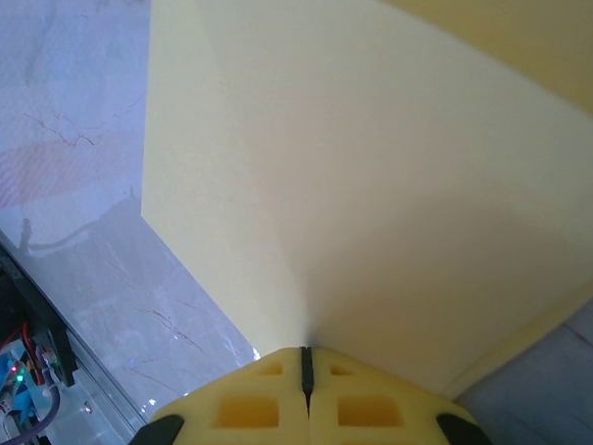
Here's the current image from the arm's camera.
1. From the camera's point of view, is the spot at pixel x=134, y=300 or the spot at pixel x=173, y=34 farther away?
spot at pixel x=134, y=300
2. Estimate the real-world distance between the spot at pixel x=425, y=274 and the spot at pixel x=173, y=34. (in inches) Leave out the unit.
2.9
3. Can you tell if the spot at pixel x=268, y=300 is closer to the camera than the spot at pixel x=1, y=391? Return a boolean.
True
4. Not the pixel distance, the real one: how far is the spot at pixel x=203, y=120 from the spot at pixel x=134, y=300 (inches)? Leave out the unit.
4.2
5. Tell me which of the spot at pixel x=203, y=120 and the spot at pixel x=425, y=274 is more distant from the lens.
spot at pixel x=203, y=120
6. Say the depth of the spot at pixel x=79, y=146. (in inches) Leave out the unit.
6.0
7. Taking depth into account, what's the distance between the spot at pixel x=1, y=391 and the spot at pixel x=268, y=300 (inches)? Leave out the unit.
14.8
